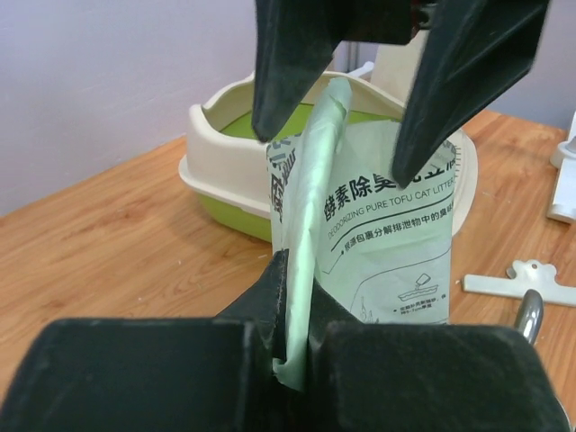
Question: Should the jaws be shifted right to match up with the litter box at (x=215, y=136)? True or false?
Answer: false

